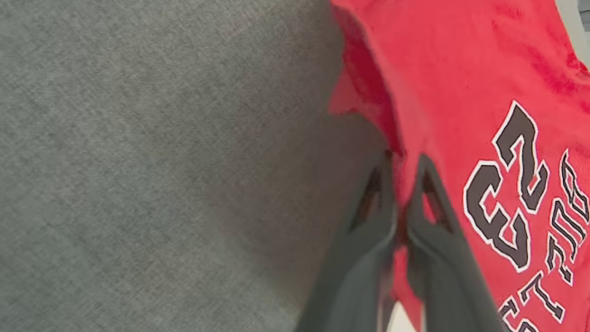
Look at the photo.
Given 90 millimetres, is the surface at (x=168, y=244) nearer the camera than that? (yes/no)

no

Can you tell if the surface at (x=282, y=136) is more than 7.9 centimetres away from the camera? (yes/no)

yes

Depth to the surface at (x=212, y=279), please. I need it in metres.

0.178 metres

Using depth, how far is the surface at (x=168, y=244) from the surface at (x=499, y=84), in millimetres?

216 millimetres

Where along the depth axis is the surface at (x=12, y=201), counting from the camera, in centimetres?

14.8 centimetres

